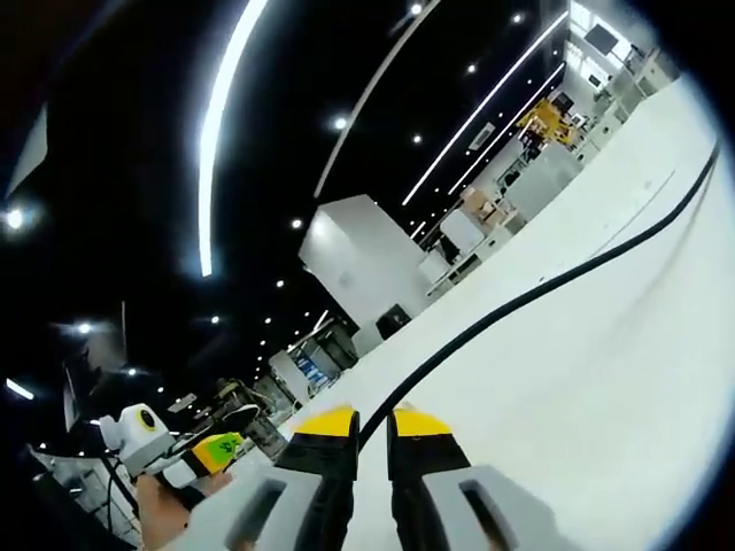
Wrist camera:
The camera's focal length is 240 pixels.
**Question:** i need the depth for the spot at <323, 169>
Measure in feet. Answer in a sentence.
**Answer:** Along the camera's viewing axis, the spot at <323, 169> is 9.6 feet out.

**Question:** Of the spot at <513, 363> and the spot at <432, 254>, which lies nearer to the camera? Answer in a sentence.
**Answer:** From the camera's viewpoint, the closer of the spot at <513, 363> and the spot at <432, 254> is the spot at <513, 363>.

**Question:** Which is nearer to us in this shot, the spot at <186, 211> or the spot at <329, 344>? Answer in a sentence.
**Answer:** Of the spot at <186, 211> and the spot at <329, 344>, the shallower in depth is the spot at <186, 211>.

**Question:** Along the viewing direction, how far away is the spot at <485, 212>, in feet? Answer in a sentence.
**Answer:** The camera is separated from the spot at <485, 212> by 8.5 feet.

